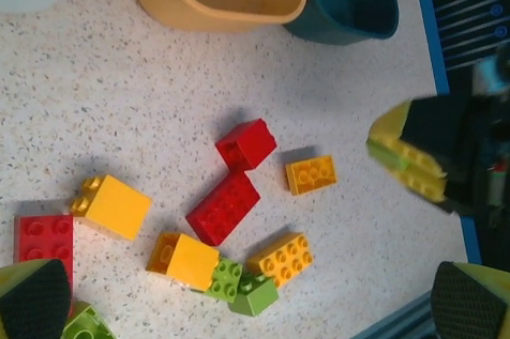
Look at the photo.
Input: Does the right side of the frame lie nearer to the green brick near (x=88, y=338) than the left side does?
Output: no
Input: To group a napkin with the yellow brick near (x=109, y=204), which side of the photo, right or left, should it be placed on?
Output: left
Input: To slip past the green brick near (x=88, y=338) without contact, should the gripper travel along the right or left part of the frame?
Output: right
